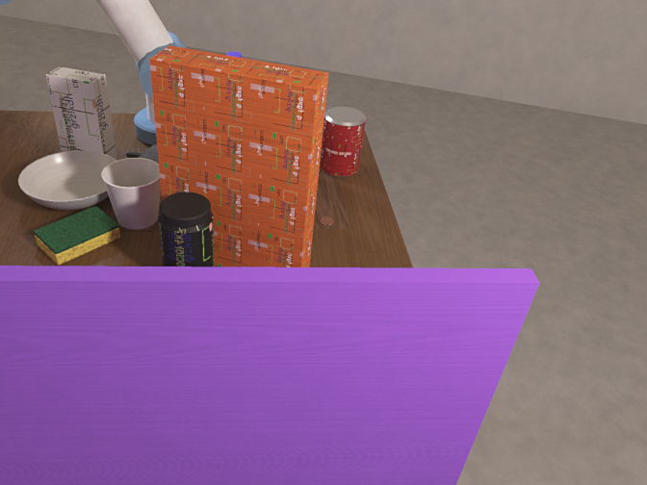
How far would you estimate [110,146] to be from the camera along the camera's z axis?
102.6cm

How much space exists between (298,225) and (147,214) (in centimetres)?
27.1

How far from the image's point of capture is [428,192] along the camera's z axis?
106.21 inches

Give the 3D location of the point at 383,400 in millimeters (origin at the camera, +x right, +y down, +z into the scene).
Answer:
(63, 168, 632)

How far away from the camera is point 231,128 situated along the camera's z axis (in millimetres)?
720

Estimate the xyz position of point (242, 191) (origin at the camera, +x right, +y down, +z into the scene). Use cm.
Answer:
(-10.7, -6.7, 77.0)

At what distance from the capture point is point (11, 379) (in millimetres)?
557

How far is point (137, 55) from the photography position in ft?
3.416

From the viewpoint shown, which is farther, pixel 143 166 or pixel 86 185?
pixel 86 185

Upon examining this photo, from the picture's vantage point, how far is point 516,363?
1.916m

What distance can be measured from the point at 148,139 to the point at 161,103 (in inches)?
16.36

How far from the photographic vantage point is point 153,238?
0.899m

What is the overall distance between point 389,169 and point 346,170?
1787 mm

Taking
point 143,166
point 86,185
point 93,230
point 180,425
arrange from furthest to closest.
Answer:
point 86,185 > point 143,166 > point 93,230 > point 180,425

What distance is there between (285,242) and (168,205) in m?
0.164

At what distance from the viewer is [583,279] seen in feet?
7.525

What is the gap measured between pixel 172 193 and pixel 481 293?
449 mm

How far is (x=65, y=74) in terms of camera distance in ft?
3.113

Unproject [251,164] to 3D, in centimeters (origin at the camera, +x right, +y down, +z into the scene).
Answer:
(-9.1, -9.9, 74.1)

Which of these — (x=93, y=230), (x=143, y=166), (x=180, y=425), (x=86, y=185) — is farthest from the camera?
(x=86, y=185)

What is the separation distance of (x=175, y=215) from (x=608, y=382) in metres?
1.635
